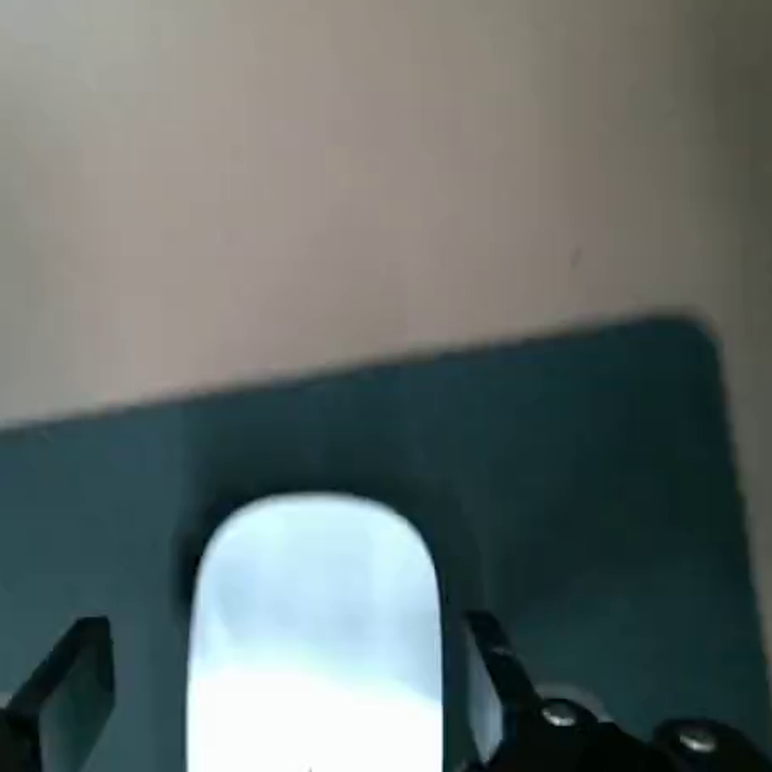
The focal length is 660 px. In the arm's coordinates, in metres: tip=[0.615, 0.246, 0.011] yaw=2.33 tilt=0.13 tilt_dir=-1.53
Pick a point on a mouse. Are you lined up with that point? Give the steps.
Mouse: pixel (312, 631)
Where the gripper would land: (291, 625)
Gap right in the image: about 0.007 m
Gap up in the image: about 0.004 m
Image right, in the arm's axes = (cos(yaw), sin(yaw)) = (cos(2.33), sin(2.33)) = (-0.688, 0.725)
Image up, in the arm's axes = (-sin(yaw), cos(yaw)) = (-0.725, -0.688)
Move = gap right * image right + gap up * image up = 0.007 * (-0.688, 0.725) + 0.004 * (-0.725, -0.688) = (-0.008, 0.002) m
Target = tip + move = (0.615, 0.246) + (-0.008, 0.002) = (0.607, 0.248) m
Length of the move = sqrt((-0.008)^2 + 0.002^2) = 0.008 m
Lined up (within 0.02 m)? 0.008 < 0.02, so yes
